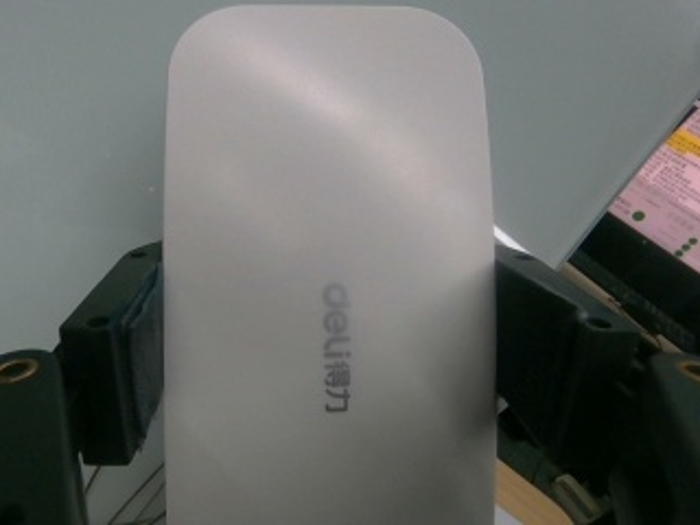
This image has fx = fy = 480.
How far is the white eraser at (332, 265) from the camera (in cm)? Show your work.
Actual size ≈ 6.1 cm
Endpoints: (167, 265), (493, 265)
Apparent size = 493 - 167 = 326 px
Depth = focal length × actual size / apparent size = 480 × 6.1 / 326 = 9.0 cm
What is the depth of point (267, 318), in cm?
8.8
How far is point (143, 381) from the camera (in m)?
0.077
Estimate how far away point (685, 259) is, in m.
1.265
